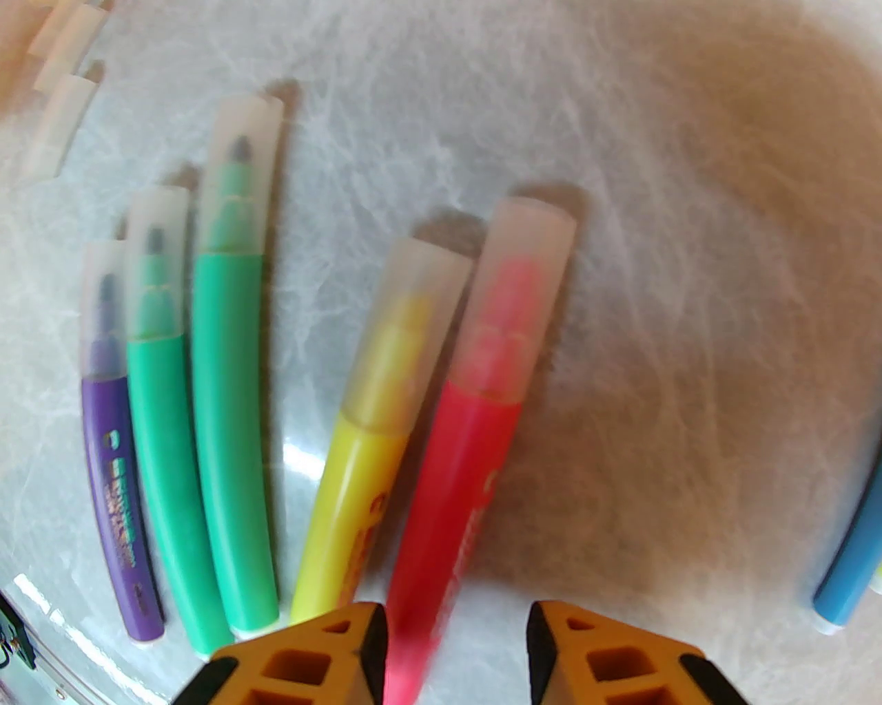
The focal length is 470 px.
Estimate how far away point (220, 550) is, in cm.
9.7
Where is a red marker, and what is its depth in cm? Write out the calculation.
Pixel: (531, 236)
Endpoints: (428, 442), (502, 464)
Size in the image = √((502 − 428)² + (464 − 442)²) = 77 px
Actual size ≈ 1.5 cm
Depth = focal length × actual size ÷ size in the image = 470 × 1.5 ÷ 77 = 9.2 cm
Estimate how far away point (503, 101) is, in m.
0.08
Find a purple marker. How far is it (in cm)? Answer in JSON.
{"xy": [114, 493], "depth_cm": 10.3}
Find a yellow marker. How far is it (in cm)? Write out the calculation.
Pixel: (424, 277)
Endpoints: (335, 424), (404, 448)
Size in the image = √((404 − 335)² + (448 − 424)²) = 73 px
Actual size ≈ 1.5 cm
Depth = focal length × actual size ÷ size in the image = 470 × 1.5 ÷ 73 = 9.7 cm
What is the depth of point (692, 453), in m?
0.09
